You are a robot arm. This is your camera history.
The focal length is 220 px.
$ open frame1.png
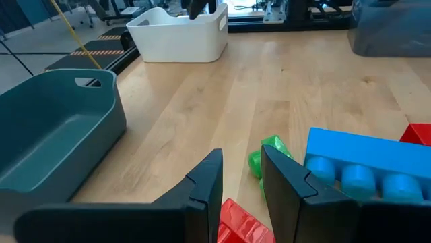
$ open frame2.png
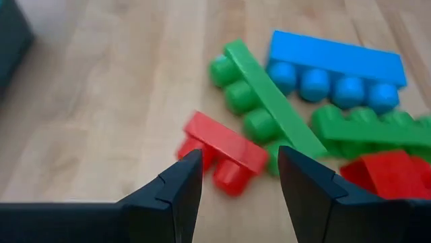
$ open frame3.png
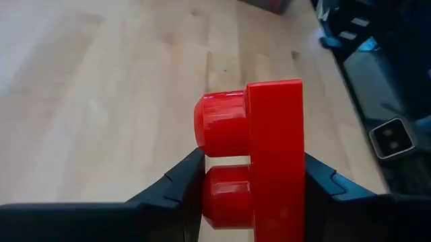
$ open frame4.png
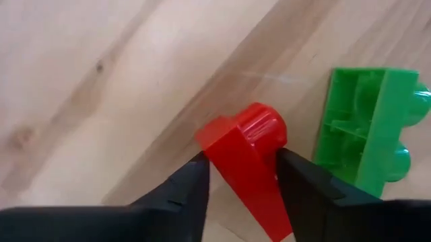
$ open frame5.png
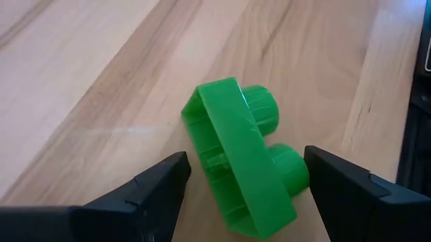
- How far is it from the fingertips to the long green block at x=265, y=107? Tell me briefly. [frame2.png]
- About 74 millimeters from the long green block at x=265, y=107.
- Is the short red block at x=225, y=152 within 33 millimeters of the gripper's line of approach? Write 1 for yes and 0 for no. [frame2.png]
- 1
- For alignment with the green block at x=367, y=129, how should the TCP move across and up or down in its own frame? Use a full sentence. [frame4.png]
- The offset is 55 millimeters to the right and 21 millimeters up.
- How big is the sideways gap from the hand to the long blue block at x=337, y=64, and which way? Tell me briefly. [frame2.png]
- Best guess: 99 millimeters to the right.
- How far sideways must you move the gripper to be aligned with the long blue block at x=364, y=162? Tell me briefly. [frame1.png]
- Best guess: 120 millimeters to the right.
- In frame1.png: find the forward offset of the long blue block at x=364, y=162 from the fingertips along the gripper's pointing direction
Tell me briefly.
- 73 millimeters forward.
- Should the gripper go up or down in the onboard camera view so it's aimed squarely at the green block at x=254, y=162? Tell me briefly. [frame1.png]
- Shift down.
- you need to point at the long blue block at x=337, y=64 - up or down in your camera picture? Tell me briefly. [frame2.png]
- Move the hand up.
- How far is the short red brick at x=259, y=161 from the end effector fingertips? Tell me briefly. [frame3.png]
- 37 millimeters away.
